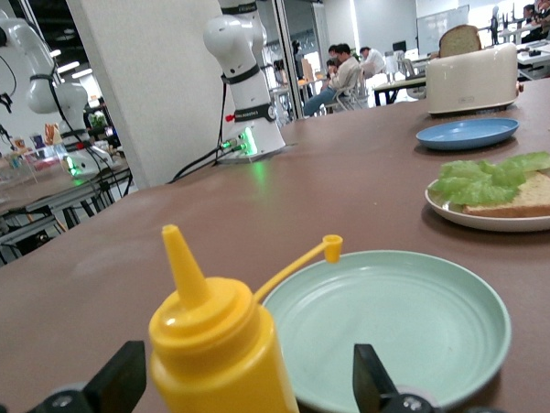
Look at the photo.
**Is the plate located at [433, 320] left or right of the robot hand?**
right

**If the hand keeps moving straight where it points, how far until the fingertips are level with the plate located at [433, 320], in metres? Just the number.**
0.127

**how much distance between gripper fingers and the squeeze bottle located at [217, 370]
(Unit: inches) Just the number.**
2.2

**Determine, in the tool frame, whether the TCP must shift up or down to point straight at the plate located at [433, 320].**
down

